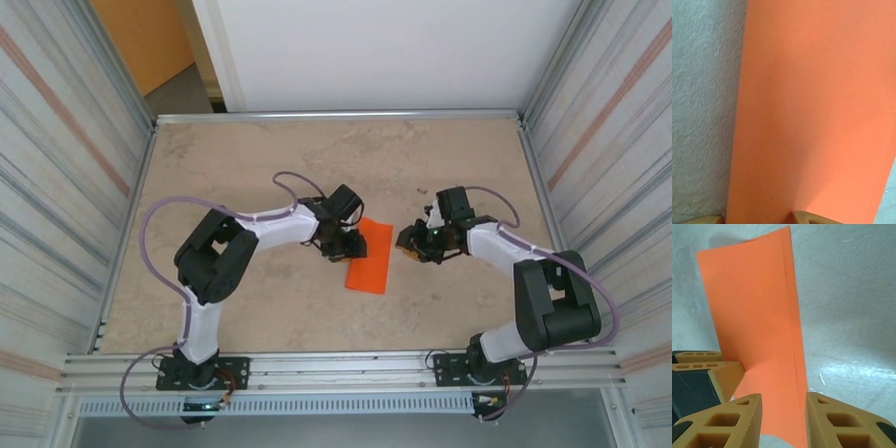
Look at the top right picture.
- sideways offset of the paper at (828,99) from fingertips: right by 27 mm
- lens-to-paper at (828,99) distance: 87 mm
- Image up/down needed from the gripper's centerline for the paper at (828,99): up
